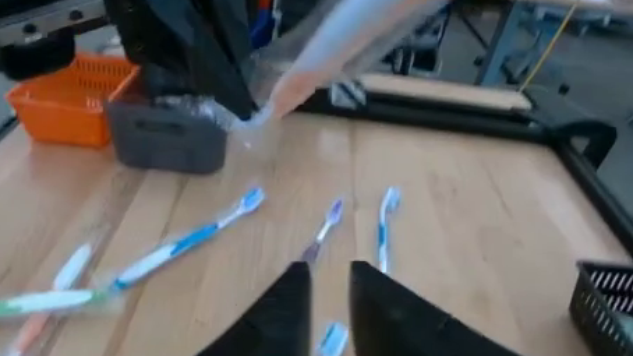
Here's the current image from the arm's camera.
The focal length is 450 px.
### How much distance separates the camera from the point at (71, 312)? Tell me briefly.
Around 13.2 in.

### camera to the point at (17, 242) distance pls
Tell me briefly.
I'd estimate 15.2 in.

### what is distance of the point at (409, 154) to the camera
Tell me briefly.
It's 24.3 in away.

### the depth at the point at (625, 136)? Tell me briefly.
I'd estimate 110.9 in.

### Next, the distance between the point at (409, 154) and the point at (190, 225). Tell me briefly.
Estimated: 12.4 in.

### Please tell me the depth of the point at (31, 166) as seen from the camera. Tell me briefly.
About 18.8 in.

